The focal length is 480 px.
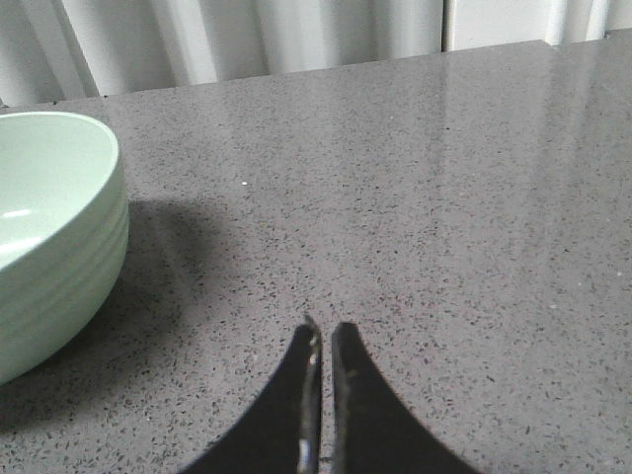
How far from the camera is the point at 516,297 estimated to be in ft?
0.903

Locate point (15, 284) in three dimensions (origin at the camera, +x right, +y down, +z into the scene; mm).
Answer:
(-125, 24, 199)

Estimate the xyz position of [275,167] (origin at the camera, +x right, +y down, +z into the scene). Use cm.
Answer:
(-3.9, -5.2, 42.4)

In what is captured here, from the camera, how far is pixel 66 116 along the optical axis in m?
0.306

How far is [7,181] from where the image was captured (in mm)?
328

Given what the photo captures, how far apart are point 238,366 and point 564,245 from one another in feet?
0.694

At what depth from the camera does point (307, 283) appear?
303 millimetres

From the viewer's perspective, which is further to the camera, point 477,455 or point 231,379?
point 231,379

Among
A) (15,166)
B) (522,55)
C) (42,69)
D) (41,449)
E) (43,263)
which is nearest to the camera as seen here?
(43,263)

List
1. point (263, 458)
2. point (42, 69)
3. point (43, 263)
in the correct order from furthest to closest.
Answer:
point (42, 69), point (43, 263), point (263, 458)

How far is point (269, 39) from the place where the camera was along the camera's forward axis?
24.09 inches

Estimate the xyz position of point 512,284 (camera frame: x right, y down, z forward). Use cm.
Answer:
(11.2, 3.4, 28.3)

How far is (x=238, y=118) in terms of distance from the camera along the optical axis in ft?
1.689

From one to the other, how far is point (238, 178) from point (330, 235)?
0.119 m

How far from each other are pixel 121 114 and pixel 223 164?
7.76 inches

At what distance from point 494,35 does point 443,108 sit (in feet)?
0.595

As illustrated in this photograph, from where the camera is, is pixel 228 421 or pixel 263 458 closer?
pixel 263 458

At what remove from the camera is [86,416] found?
0.244 metres

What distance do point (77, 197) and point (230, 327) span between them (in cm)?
14.5

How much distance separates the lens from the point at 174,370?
261 millimetres

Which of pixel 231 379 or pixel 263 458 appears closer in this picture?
pixel 263 458

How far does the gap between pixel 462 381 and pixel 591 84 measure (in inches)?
15.05

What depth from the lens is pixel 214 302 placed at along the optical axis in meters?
0.298
